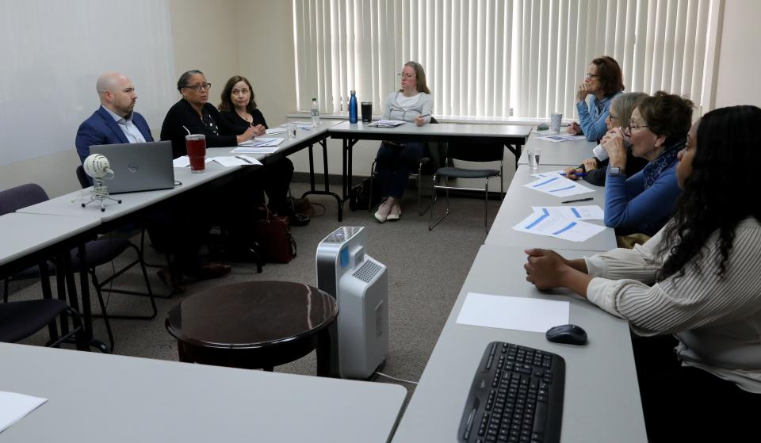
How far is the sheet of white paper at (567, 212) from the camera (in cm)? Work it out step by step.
Endpoints: (533, 211), (603, 211)
Actual size ≈ 30.7 cm
Apparent size = 603 - 533 = 70 px
Focal length ≈ 670 px
Depth = focal length × actual size / apparent size = 670 × 30.7 / 70 = 293.8 cm
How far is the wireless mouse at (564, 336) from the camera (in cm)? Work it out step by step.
Endpoints: (545, 332), (587, 337)
Actual size ≈ 10.4 cm
Apparent size = √((587 - 545)² + (337 - 332)²) = 42 px
Depth = focal length × actual size / apparent size = 670 × 10.4 / 42 = 165.9 cm
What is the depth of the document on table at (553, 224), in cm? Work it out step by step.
Endpoints: (514, 225), (606, 228)
Actual size ≈ 37.0 cm
Apparent size = √((606 - 514)² + (228 - 225)²) = 92 px
Depth = focal length × actual size / apparent size = 670 × 37.0 / 92 = 269.5 cm
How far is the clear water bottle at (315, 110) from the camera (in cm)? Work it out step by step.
Endpoints: (314, 98), (315, 126)
Actual size ≈ 24.6 cm
Apparent size = √((315 - 314)² + (126 - 98)²) = 28 px
Depth = focal length × actual size / apparent size = 670 × 24.6 / 28 = 588.6 cm
